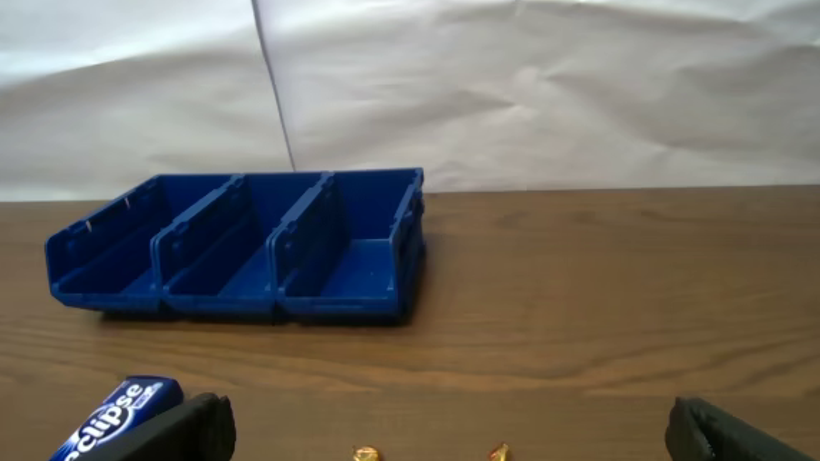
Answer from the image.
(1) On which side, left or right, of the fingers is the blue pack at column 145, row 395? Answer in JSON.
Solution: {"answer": "left"}
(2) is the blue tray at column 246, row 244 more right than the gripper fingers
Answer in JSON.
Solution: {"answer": false}
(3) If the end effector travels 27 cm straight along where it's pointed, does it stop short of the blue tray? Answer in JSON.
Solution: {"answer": true}
